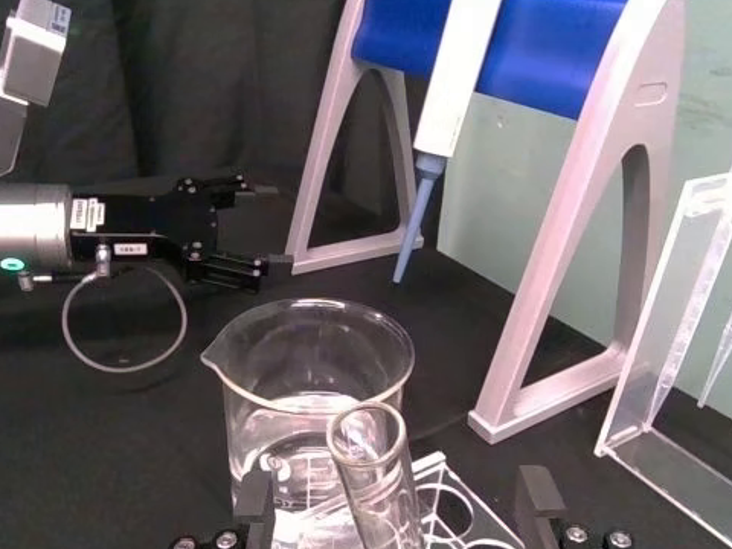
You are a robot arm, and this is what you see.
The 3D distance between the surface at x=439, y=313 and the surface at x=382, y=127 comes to 49.4 cm.
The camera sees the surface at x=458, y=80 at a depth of 39.9 cm.
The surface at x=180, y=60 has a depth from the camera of 79.2 cm.
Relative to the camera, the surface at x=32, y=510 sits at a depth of 32.6 cm.
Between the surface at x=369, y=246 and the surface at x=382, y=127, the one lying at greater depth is the surface at x=382, y=127.
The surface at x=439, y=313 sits 55.0 cm from the camera.
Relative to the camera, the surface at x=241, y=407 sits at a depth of 25.3 cm.
